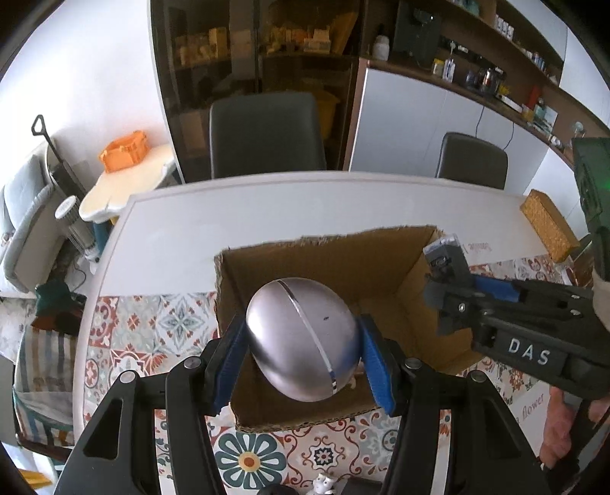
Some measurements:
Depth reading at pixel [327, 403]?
24.9 cm
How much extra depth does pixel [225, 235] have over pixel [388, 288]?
8.9 cm
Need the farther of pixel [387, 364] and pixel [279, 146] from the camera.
pixel [279, 146]
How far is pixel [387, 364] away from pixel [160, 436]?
32.3 cm
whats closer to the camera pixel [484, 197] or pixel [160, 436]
pixel [160, 436]
